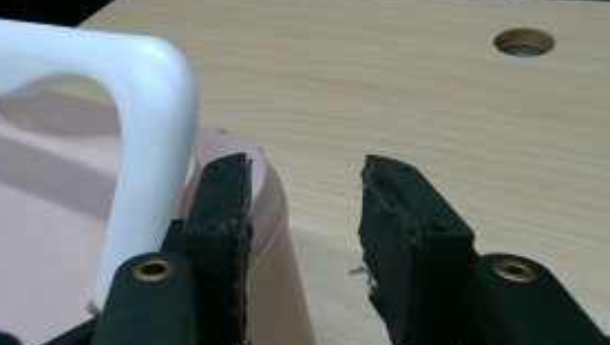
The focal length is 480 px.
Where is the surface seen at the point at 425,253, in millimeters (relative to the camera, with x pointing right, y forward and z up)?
(18, 76, -12)

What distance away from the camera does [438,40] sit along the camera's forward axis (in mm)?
469

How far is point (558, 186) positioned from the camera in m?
0.327

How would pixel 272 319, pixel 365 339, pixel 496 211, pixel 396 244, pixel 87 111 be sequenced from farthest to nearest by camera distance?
1. pixel 496 211
2. pixel 365 339
3. pixel 87 111
4. pixel 272 319
5. pixel 396 244

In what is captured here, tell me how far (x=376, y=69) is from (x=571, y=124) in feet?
0.542

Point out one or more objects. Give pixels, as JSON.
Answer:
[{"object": "handle", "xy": [20, 54]}]

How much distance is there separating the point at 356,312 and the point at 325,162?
128mm

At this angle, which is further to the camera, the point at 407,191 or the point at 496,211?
the point at 496,211

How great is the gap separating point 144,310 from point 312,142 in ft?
1.104

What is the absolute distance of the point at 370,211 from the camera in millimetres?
98

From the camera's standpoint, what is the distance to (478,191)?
33.4 cm

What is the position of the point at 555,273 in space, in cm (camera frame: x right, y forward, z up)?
(14.2, 28.5, -5.7)

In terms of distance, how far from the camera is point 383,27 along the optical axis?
502mm

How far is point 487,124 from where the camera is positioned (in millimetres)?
378

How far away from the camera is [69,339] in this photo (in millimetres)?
66

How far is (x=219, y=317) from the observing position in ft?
0.253

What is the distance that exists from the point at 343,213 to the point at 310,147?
7.5cm

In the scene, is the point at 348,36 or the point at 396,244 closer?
the point at 396,244
